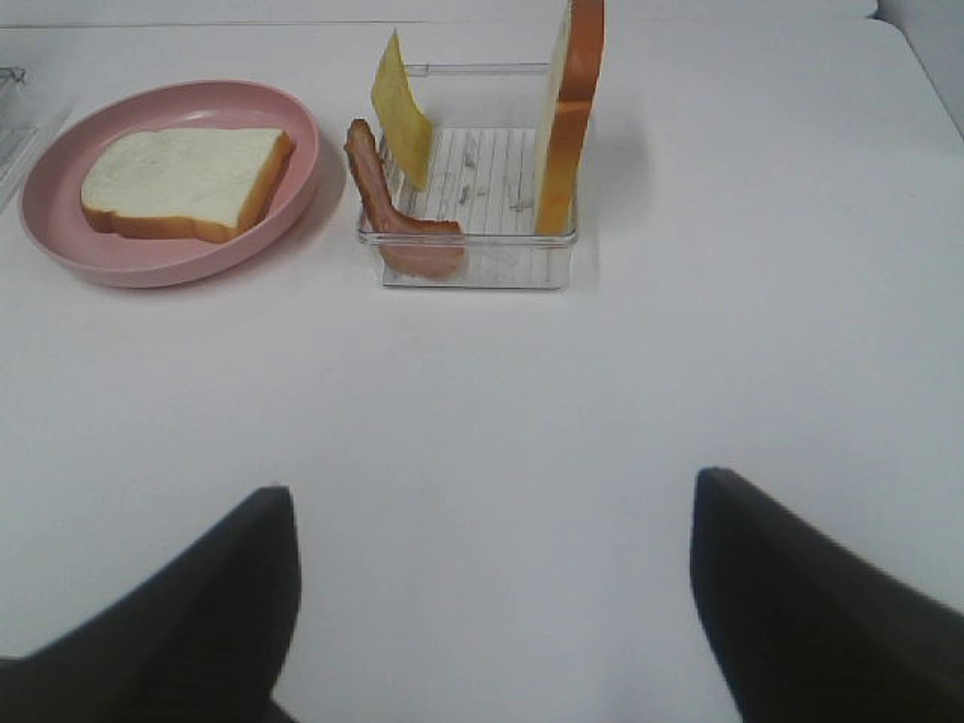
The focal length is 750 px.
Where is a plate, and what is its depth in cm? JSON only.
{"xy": [112, 259], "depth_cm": 50.3}
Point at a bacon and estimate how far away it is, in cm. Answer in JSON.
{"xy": [416, 259], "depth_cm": 46.2}
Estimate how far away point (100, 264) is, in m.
0.50
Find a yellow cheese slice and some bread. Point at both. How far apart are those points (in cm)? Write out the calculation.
Yellow cheese slice: at (407, 128), depth ≈ 53.2 cm
Bread: at (172, 181), depth ≈ 52.1 cm
Offset across the image ≈ 16.5 cm
Depth offset = 53.2 - 52.1 = 1.1 cm
Total distance = sqrt(offset across the image^2 + depth offset^2) = sqrt(16.5^2 + 1.1^2) = 16.5 cm
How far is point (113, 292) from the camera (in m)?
0.49
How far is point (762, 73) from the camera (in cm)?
61.2
